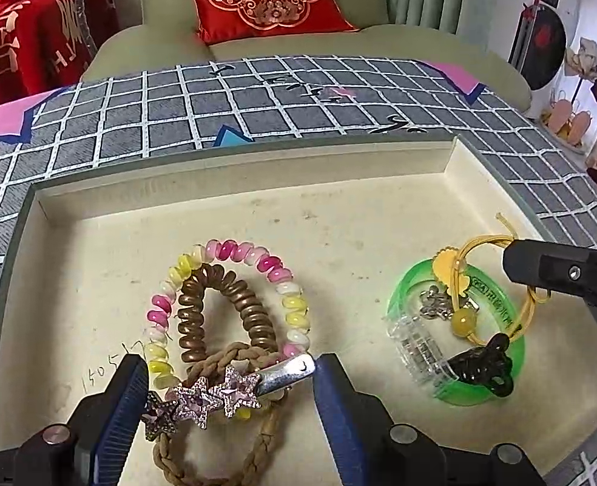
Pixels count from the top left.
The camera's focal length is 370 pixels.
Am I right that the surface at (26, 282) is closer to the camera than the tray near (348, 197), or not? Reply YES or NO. YES.
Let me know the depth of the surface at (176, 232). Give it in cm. Estimated at 19.9 centimeters.
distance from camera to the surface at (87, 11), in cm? Roughly 85.3 centimeters.
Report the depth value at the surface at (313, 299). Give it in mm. 179 millimeters, roughly.
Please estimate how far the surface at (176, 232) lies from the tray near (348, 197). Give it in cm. 10.9 centimeters or so.
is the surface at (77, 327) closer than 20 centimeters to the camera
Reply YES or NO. YES.
